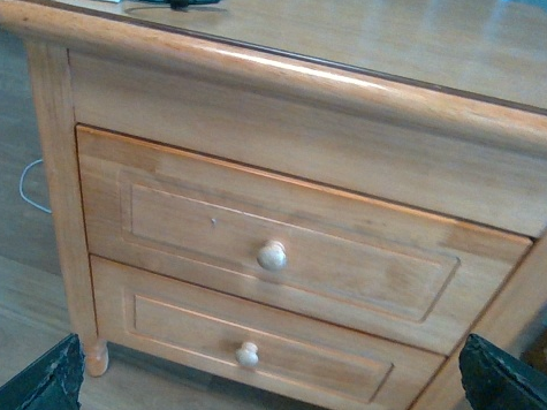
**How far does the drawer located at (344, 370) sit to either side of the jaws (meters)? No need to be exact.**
right 0.12 meters

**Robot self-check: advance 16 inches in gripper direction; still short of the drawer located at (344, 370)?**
no

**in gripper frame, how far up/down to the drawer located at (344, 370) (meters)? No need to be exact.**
down 0.29 meters

